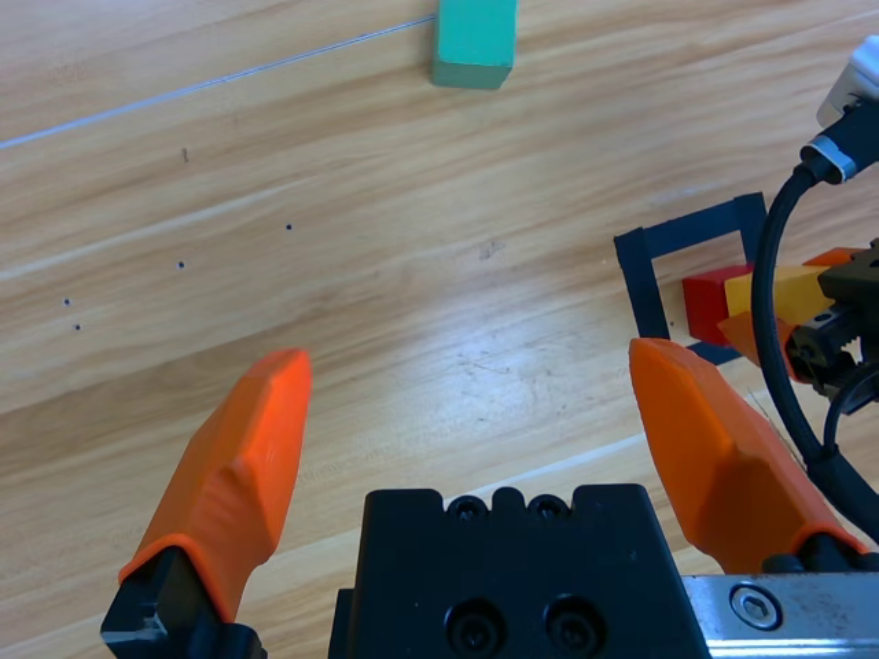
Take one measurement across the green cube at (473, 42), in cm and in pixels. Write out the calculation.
Actual span ≈ 4.3 cm
Edges: (433, 41), (516, 45)
Apparent span = √((516 − 433)² + (45 − 41)²) = 83 px
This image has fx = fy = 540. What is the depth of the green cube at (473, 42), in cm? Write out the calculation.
Depth = focal length × actual span / apparent span = 540 × 4.3 / 83 = 28.0 cm
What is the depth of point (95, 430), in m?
0.325
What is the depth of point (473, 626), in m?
0.062
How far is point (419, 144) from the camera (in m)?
0.320
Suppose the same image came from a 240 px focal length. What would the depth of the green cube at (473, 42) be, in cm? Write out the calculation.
Depth = focal length × actual span / apparent span = 240 × 4.3 / 83 = 12.4 cm
